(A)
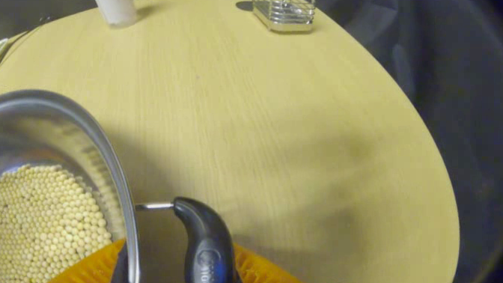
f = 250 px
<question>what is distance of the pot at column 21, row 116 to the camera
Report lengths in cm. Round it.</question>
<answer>13 cm</answer>
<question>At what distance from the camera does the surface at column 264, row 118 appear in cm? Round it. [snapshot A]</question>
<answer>23 cm</answer>
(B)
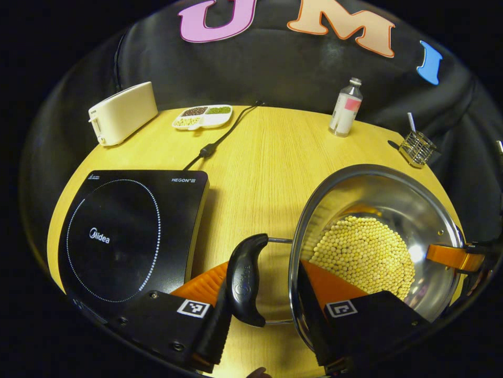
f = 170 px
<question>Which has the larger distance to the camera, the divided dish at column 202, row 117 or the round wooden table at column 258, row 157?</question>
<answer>the divided dish</answer>
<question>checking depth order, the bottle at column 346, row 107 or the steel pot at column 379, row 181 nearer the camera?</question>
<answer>the steel pot</answer>
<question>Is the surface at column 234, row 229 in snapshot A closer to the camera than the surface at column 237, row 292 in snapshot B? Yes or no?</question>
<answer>no</answer>
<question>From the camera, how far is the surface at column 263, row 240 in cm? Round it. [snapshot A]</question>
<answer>17 cm</answer>
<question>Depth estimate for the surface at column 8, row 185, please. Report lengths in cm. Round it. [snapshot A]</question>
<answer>14 cm</answer>
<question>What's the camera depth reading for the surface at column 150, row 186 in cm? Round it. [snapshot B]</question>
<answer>19 cm</answer>
